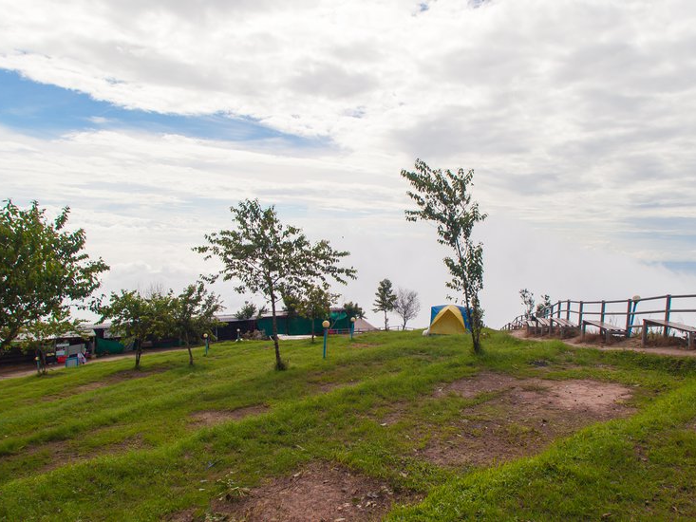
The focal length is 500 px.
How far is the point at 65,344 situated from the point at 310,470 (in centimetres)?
3744

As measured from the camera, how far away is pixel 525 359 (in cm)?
1312

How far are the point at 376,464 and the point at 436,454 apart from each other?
0.90 meters

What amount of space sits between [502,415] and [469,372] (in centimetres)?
351

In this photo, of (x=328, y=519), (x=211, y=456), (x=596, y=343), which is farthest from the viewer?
(x=596, y=343)

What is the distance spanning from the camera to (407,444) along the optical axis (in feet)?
24.4

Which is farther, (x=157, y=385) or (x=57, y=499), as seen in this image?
(x=157, y=385)

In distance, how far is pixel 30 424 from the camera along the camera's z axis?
12124 millimetres

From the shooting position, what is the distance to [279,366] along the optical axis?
601 inches

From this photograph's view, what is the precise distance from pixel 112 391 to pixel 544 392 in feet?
42.5

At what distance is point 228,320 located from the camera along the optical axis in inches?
1859

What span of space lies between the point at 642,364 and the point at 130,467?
11.0 m

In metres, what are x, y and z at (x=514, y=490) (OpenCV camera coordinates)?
(1.82, 2.49, 5.23)

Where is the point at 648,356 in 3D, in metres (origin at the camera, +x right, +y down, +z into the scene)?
(7.42, 2.36, 11.55)

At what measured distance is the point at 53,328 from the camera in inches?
473

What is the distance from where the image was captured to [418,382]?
11.1 metres

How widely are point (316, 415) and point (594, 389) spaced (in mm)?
5639

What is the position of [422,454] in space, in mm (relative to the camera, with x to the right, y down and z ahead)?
(1099, 2782, 7078)

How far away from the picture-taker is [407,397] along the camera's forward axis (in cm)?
1012

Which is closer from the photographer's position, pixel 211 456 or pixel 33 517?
pixel 33 517

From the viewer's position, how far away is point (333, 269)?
16.6m

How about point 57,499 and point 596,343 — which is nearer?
point 57,499

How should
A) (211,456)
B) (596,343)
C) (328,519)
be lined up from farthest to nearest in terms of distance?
(596,343)
(211,456)
(328,519)
